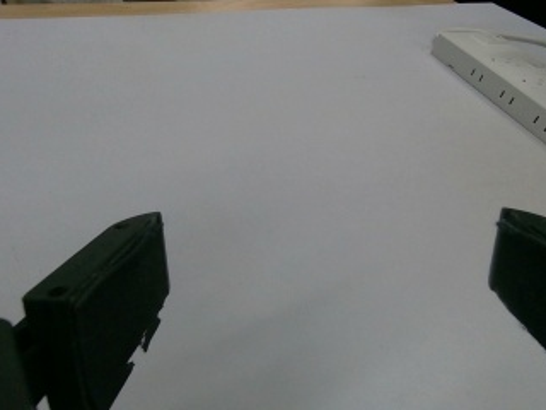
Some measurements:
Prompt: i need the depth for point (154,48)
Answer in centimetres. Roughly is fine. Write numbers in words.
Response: Thirty-four centimetres.

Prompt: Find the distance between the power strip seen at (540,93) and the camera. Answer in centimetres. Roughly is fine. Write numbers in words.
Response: Thirty-two centimetres.

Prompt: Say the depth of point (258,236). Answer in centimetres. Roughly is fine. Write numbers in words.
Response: Twenty centimetres.

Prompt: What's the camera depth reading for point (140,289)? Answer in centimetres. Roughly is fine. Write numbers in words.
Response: Eight centimetres.

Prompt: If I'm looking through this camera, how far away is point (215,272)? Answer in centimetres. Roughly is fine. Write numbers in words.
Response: Eighteen centimetres.

